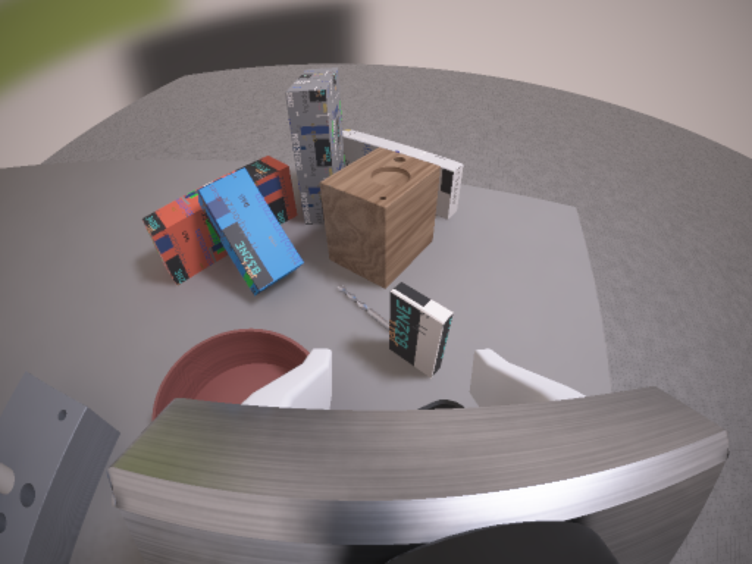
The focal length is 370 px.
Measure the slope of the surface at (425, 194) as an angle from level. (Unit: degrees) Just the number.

90

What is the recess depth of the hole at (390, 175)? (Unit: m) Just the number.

0.004

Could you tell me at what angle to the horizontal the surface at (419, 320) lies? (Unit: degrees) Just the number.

90

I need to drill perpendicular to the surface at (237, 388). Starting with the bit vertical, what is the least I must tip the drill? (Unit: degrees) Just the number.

0

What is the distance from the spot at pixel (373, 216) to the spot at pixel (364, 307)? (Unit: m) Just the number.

0.068

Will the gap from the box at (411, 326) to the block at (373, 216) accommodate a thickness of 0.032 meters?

yes

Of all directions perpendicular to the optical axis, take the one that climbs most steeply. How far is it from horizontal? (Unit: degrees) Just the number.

44

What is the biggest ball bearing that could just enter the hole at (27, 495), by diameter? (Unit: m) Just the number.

0.016

